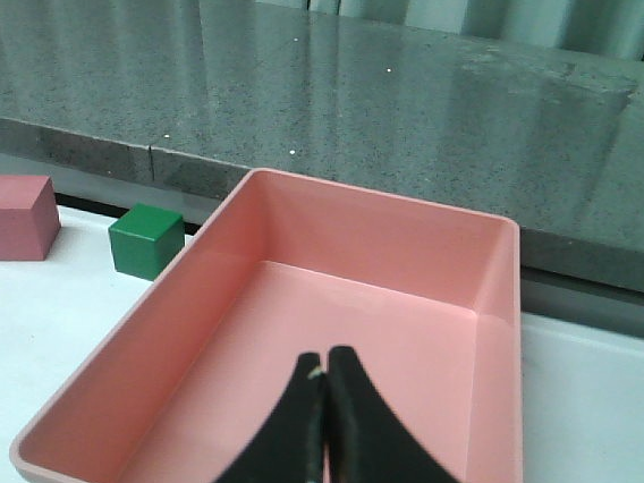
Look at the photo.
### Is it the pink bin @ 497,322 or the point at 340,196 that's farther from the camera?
the point at 340,196

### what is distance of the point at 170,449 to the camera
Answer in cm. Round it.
37 centimetres

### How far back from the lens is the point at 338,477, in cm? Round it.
9 centimetres

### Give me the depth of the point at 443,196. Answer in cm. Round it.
50 centimetres

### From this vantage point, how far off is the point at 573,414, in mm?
427 millimetres

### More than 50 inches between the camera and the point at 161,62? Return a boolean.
false

